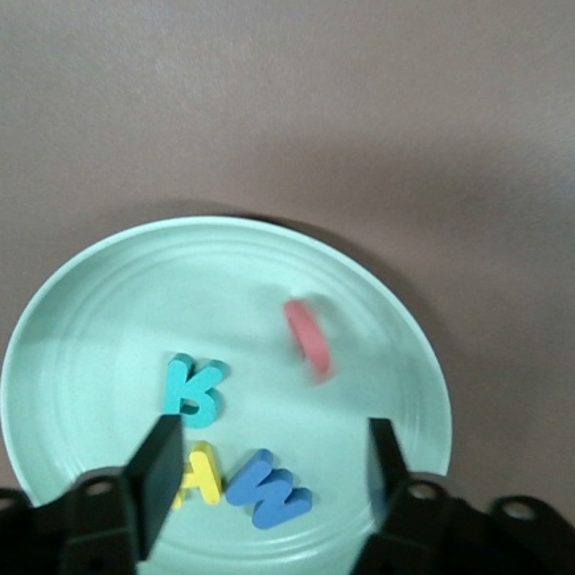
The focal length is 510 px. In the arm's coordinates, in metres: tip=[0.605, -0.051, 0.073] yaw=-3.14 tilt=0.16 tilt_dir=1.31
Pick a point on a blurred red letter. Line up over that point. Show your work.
Blurred red letter: at (308, 337)
Where the gripper would land: (291, 359)
Gap right in the image ≈ 0.008 m
Gap up in the image ≈ 0.013 m
Image right, in the arm's axes = (cos(yaw), sin(yaw)) = (cos(-3.14), sin(-3.14)) = (-1.000, -0.002)
Image up, in the arm's axes = (-sin(yaw), cos(yaw)) = (0.002, -1.000)
Move = gap right × image right + gap up × image up = 0.008 × (-1.000, -0.002) + 0.013 × (0.002, -1.000) = (-0.008, -0.013) m
New position = tip + move = (0.605, -0.051) + (-0.008, -0.013) = (0.597, -0.064) m
Distance to move = √((-0.008)² + (-0.013)²) = 0.015 m
Lined up to begin with (within 0.02 m)? 0.015 < 0.02, so yes
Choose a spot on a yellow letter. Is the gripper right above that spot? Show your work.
Yellow letter: at (200, 473)
Where the gripper would land: (291, 359)
Gap right in the image ≈ -0.046 m
Gap up in the image ≈ -0.059 m
Image right, in the arm's axes = (cos(yaw), sin(yaw)) = (cos(-3.14), sin(-3.14)) = (-1.000, -0.002)
Image up, in the arm's axes = (-sin(yaw), cos(yaw)) = (0.002, -1.000)
Move = gap right × image right + gap up × image up = -0.046 × (-1.000, -0.002) + (-0.059) × (0.002, -1.000) = (0.046, 0.059) m
New position = tip + move = (0.605, -0.051) + (0.046, 0.059) = (0.651, 0.008) m
Distance to move = √(0.046² + 0.059²) = 0.075 m
Lined up (within 0.02 m)? 0.075 ≥ 0.02, so no
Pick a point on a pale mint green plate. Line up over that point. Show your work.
Pale mint green plate: at (91, 337)
Where the gripper would land: (291, 359)
Gap right in the image ≈ -0.092 m
Gap up in the image ≈ 0.012 m
Image right, in the arm's axes = (cos(yaw), sin(yaw)) = (cos(-3.14), sin(-3.14)) = (-1.000, -0.002)
Image up, in the arm's axes = (-sin(yaw), cos(yaw)) = (0.002, -1.000)
Move = gap right × image right + gap up × image up = -0.092 × (-1.000, -0.002) + 0.012 × (0.002, -1.000) = (0.092, -0.012) m
New position = tip + move = (0.605, -0.051) + (0.092, -0.012) = (0.697, -0.063) m
Distance to move = √(0.092² + (-0.012)²) = 0.093 m
Lined up to begin with (within 0.02 m)? 0.093 ≥ 0.02, so no
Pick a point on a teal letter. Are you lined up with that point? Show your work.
Teal letter: at (194, 389)
Where the gripper would land: (291, 359)
Gap right in the image ≈ -0.045 m
Gap up in the image ≈ -0.013 m
Image right, in the arm's axes = (cos(yaw), sin(yaw)) = (cos(-3.14), sin(-3.14)) = (-1.000, -0.002)
Image up, in the arm's axes = (-sin(yaw), cos(yaw)) = (0.002, -1.000)
Move = gap right × image right + gap up × image up = -0.045 × (-1.000, -0.002) + (-0.013) × (0.002, -1.000) = (0.045, 0.013) m
New position = tip + move = (0.605, -0.051) + (0.045, 0.013) = (0.650, -0.038) m
Distance to move = √(0.045² + 0.013²) = 0.047 m
Lined up (within 0.02 m)? 0.047 ≥ 0.02, so no
